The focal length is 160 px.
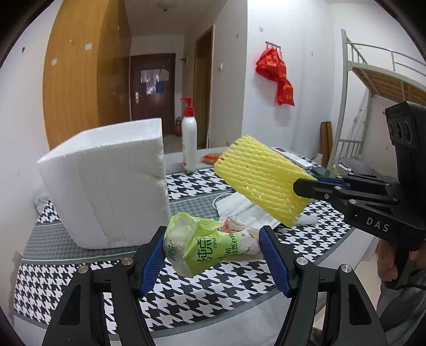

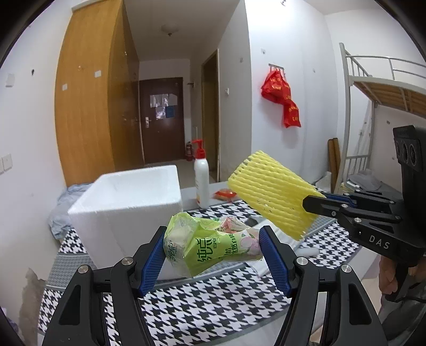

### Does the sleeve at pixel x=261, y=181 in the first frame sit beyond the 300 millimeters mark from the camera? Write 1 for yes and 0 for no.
0

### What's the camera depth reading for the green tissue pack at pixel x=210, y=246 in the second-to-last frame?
92 millimeters

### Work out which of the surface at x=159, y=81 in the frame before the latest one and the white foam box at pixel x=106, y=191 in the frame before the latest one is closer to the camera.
the white foam box at pixel x=106, y=191 in the frame before the latest one

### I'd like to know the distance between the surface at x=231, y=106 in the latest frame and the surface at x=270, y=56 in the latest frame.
756 millimeters

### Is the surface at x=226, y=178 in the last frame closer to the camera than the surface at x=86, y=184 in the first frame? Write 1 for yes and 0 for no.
0

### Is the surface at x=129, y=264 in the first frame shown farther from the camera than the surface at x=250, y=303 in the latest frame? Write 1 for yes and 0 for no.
0

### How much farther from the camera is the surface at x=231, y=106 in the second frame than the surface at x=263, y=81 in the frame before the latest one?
445 millimeters

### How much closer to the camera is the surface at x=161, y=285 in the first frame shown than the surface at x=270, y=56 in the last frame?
1015 millimeters

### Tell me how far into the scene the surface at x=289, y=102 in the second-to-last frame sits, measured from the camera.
1398 millimeters

